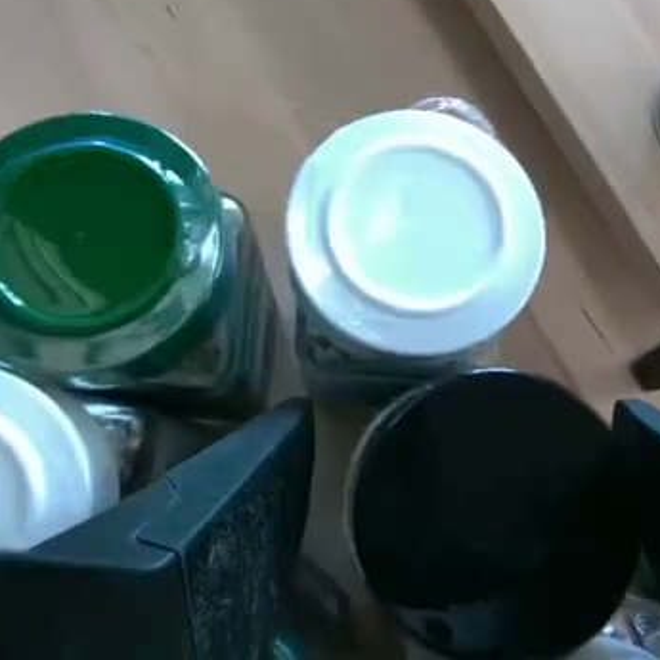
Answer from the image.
Where do I need to move, side to side and up and down, to be pointing at the green-capped jar seen at (104, 284)? Report lengths in m.
left 0.057 m and up 0.027 m
How far apart sideways are the gripper tips and the white-capped jar seen at (416, 220), and in what direction? Report lengths in m.
left 0.009 m
Where is the white-capped jar seen at (416, 220) vertically relative to where my hand is pointing, in the wrist camera image? Report lengths in m.
up 0.035 m
